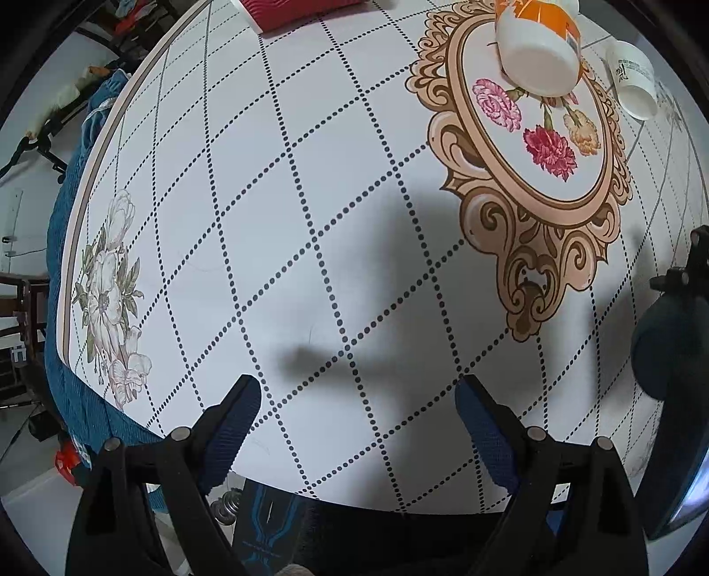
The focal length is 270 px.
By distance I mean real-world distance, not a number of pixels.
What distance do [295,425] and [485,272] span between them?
186 mm

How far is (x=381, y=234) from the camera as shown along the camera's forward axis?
186 millimetres

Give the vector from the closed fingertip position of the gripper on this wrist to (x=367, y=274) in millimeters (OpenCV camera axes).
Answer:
(8, -53, 57)

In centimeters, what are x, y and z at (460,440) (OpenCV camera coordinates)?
(8.4, 11.3, 18.6)

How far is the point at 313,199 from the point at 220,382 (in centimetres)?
16.3

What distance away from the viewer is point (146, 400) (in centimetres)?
20.3

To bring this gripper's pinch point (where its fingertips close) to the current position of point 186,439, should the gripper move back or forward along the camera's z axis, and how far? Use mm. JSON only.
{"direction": "back", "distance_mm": 68}

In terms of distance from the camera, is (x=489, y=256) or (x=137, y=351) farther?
(x=137, y=351)

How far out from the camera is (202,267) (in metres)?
0.195

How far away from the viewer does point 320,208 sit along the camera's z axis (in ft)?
0.616

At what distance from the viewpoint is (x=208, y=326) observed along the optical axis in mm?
195

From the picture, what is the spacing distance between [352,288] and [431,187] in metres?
0.096

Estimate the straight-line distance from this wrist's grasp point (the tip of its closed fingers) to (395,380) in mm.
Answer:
68

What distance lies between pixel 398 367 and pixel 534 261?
0.136 meters

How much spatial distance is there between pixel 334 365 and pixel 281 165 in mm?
160

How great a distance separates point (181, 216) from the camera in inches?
7.67

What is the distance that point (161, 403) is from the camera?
201 millimetres

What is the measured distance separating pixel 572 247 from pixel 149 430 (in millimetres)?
452

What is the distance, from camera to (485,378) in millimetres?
184

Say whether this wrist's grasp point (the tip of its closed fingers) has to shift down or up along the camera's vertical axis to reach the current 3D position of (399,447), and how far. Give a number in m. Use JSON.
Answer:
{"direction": "down", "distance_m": 0.081}

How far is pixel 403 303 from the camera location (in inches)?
7.34

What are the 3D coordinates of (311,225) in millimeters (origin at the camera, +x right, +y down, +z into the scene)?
(-33, -55, 188)

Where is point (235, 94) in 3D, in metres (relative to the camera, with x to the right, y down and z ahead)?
(-0.119, -0.204, 0.188)
